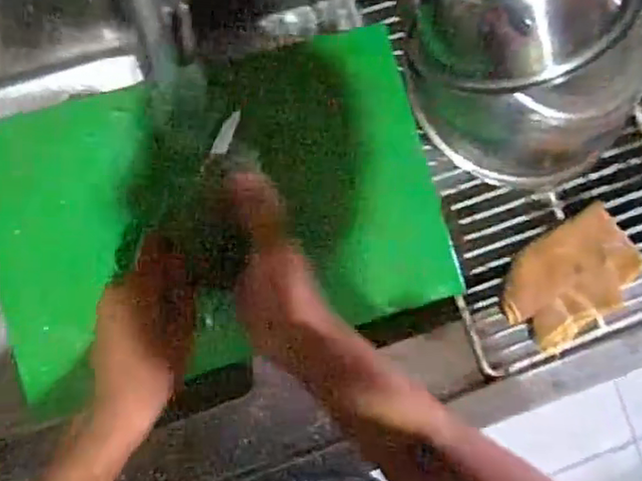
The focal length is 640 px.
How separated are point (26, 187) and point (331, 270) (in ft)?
1.047

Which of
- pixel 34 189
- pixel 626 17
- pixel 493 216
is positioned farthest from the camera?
pixel 493 216

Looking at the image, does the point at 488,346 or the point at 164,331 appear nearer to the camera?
the point at 164,331

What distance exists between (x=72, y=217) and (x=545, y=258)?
1.597 feet

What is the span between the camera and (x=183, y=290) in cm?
48.6

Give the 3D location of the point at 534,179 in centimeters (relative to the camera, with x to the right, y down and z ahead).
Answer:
(22.6, -6.5, 68.8)

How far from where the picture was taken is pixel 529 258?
2.202 ft

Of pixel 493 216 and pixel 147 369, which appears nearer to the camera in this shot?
pixel 147 369

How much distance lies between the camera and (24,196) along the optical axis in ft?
2.052

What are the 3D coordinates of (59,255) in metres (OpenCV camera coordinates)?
(-0.266, 0.015, 0.641)

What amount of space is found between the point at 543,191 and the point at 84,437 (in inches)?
20.13

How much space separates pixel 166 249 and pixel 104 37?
42.8 centimetres

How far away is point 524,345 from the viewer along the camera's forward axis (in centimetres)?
68.6

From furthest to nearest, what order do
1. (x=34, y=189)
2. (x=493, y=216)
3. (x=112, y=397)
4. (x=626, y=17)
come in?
1. (x=493, y=216)
2. (x=34, y=189)
3. (x=626, y=17)
4. (x=112, y=397)

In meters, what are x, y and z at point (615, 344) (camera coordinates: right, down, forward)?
(0.317, 0.112, 0.704)

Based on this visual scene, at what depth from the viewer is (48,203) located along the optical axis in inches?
25.01

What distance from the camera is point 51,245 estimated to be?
25.15 inches

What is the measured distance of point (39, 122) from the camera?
2.041 ft

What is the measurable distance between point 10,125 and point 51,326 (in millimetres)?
203

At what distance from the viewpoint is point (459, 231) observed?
27.27 inches

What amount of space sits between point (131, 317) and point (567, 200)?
0.476m

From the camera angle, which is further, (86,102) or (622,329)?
(622,329)

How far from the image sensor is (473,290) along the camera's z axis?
69.5 cm
